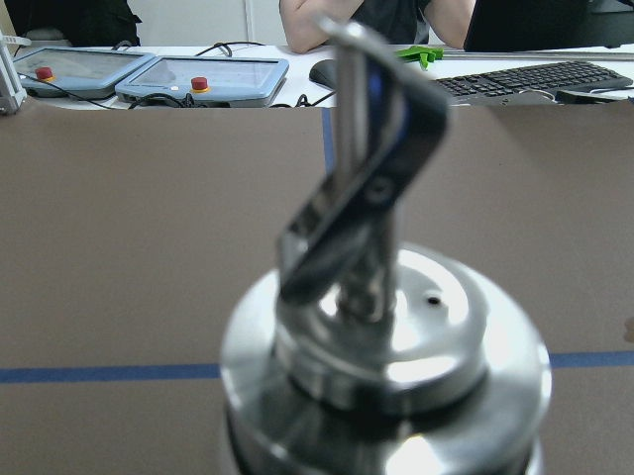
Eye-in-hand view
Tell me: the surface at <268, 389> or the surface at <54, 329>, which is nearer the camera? The surface at <268, 389>
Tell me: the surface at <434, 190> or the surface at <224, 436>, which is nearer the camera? The surface at <224, 436>
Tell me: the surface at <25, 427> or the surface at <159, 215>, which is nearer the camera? The surface at <25, 427>
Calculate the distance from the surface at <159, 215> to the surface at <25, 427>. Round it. ~8 inches
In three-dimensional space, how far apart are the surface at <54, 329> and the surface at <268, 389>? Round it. ~8 inches
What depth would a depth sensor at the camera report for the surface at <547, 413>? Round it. ~10 inches
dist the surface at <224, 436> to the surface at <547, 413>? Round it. ~7 inches
